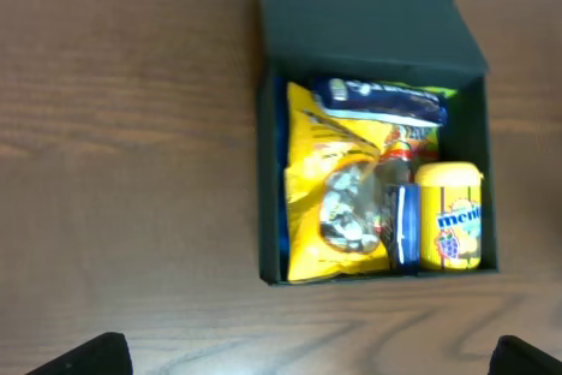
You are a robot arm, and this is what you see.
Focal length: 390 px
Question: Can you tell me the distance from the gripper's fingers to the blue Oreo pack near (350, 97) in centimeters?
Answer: The gap is 26.1 centimetres.

